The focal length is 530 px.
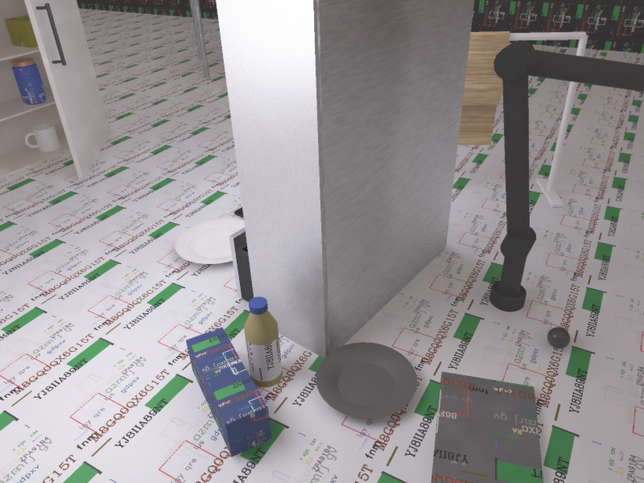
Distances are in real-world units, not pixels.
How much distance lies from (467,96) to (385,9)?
639 mm

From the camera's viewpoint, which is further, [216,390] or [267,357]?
[267,357]

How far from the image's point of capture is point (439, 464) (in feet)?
2.517

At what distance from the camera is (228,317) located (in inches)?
42.30

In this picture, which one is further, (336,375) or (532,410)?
(336,375)

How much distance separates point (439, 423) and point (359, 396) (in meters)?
0.137

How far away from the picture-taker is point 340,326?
962mm

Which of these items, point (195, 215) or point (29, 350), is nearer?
point (29, 350)

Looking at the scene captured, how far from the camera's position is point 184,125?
205.1 cm

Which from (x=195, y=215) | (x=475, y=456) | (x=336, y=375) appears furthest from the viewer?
(x=195, y=215)

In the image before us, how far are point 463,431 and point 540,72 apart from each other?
1.918 ft

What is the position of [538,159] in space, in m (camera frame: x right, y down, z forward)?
(0.693, -0.261, 1.679)

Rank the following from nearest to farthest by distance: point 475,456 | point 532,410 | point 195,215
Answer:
point 475,456
point 532,410
point 195,215

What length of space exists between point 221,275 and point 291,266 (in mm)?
341

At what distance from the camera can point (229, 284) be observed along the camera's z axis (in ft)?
3.836

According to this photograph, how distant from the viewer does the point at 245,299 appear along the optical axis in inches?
43.15

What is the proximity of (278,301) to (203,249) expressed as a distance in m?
0.379

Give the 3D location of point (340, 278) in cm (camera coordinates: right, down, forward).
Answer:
(3.3, 6.5, 90.8)

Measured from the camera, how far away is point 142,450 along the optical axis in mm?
815

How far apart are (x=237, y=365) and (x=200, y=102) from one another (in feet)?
5.529

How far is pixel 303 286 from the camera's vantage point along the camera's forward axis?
0.911 metres

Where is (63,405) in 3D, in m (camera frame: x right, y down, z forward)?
(-0.439, 0.279, 0.895)

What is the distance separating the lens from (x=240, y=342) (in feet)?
3.318
